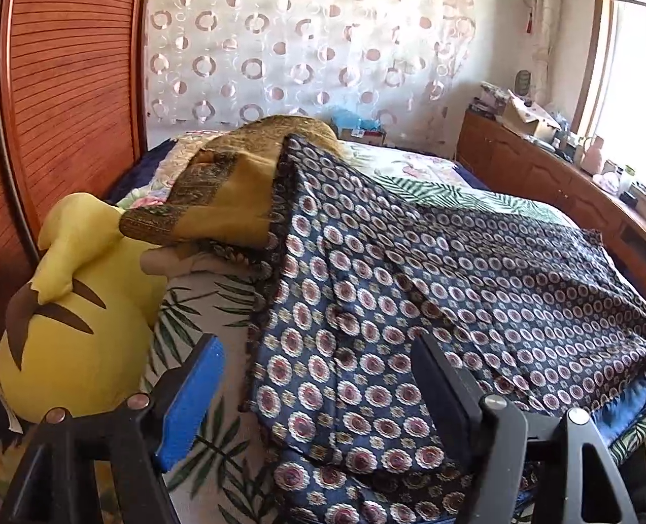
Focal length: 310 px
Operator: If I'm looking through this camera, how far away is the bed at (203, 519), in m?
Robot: Looks like 0.110 m.
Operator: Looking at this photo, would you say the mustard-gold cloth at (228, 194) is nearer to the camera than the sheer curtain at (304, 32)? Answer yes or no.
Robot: Yes
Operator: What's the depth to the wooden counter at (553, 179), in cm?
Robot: Close to 134.0 cm.
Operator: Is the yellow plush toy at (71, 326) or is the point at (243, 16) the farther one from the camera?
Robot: The point at (243, 16) sits farther back.
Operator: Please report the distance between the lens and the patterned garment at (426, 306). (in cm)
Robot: Roughly 22.8 cm from the viewpoint.
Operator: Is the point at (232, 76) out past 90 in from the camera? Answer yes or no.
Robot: No
